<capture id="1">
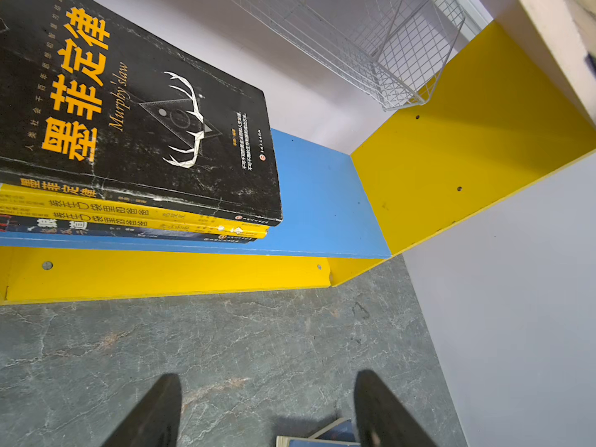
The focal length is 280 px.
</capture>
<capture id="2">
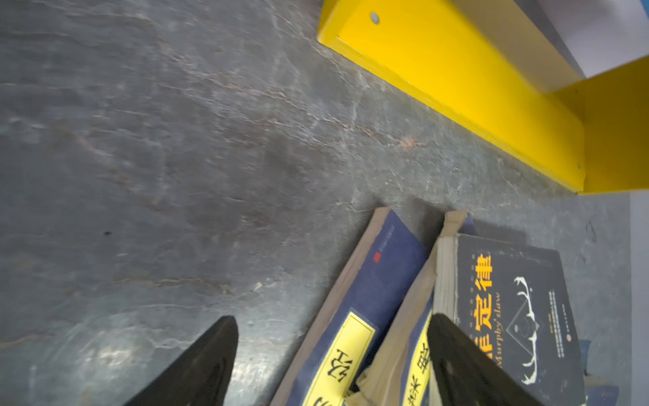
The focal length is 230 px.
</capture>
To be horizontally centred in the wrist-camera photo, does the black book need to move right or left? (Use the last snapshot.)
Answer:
left
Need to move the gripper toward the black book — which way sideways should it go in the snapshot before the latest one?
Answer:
left
